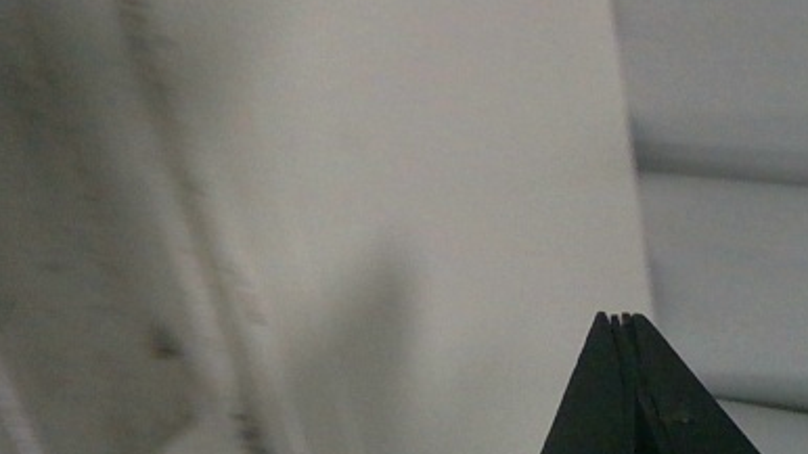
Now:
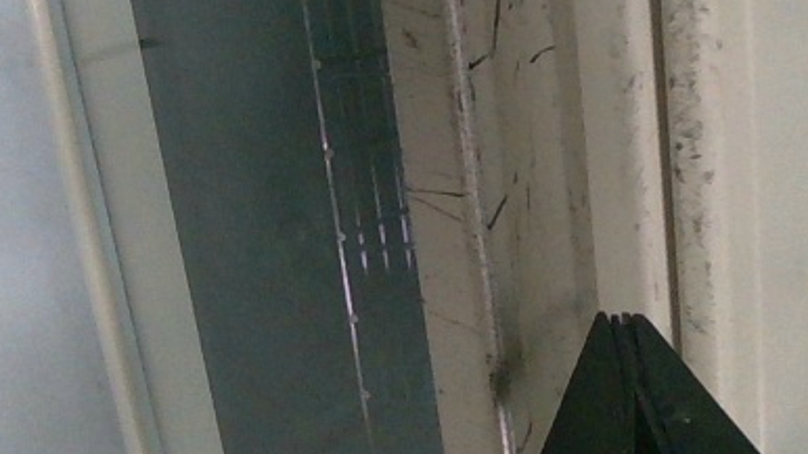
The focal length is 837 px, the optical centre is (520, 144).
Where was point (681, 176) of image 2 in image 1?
[164, 45]
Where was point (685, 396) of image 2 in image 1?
on the gripper
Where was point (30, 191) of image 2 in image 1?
out of view
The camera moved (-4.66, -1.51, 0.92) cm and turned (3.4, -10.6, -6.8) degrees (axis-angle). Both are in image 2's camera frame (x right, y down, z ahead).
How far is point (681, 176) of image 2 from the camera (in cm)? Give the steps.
In image 1: (164, 45)
Lens distortion: small
Corrected for the turn = (164, 45) rotated by (-3.4, 10.6, 6.8) degrees = (347, 69)
Parallax in x = 347 - 681 = -334 px
Pixels from centre = 347 - 520 = -173 px
Depth = (focal length × move right - pixels from centre × move ahead) / parallax = (837 × (-4.66) - (-173) × 0.92) / (-334) = (-3900.42 - (-159.16)) / (-334) = -3741.26 / (-334) = 11.2 cm
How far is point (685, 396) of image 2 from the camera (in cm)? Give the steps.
In image 1: it moves with the camera, so can't triangulate
Depth by eye ≈ 8.1 cm
